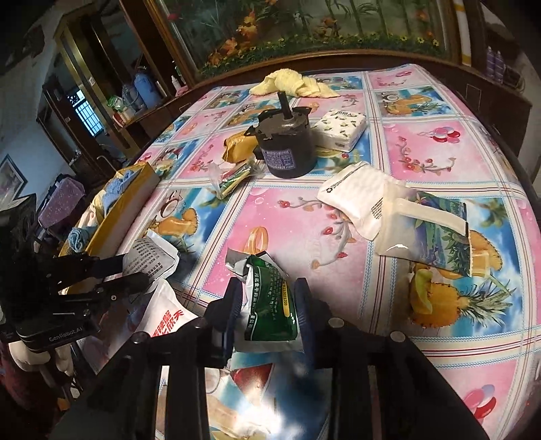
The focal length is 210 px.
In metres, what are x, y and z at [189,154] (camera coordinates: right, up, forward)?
(-0.146, 0.139, 0.347)

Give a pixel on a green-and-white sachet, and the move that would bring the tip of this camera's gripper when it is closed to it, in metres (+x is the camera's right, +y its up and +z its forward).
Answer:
(271, 291), offset (0.000, 0.003, -0.019)

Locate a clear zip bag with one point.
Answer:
[426, 234]

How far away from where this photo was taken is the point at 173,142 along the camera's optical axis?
16.57 inches

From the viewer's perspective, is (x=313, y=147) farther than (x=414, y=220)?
Yes

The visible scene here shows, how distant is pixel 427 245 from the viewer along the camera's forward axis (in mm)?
117

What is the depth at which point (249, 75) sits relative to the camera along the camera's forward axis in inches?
41.49

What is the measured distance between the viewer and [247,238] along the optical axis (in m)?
0.19

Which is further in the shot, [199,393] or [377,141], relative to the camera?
[377,141]

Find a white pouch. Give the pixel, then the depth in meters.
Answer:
(355, 200), 0.163 meters

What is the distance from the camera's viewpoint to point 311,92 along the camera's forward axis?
334 millimetres

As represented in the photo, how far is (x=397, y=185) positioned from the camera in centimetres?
15.2

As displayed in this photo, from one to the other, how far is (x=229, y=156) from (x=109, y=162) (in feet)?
12.22

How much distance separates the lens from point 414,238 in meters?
0.12

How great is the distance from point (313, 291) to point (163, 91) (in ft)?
6.07

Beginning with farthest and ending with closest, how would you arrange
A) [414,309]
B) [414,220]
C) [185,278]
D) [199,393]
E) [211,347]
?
[185,278], [414,220], [414,309], [211,347], [199,393]

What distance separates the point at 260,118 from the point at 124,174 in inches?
10.65

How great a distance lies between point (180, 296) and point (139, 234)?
0.14 meters

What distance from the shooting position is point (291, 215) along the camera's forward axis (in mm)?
189

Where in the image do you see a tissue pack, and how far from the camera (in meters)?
(342, 130), 0.209 meters

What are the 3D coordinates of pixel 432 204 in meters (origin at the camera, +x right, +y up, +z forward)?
(0.132, 0.020, 0.128)
